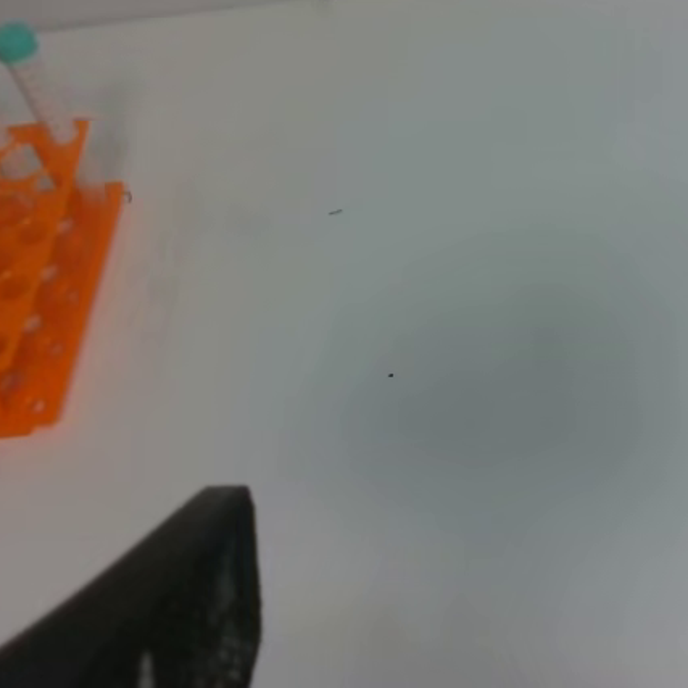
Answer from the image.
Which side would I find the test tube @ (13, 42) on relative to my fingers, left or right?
left

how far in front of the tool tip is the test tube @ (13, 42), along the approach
approximately 38.2 centimetres

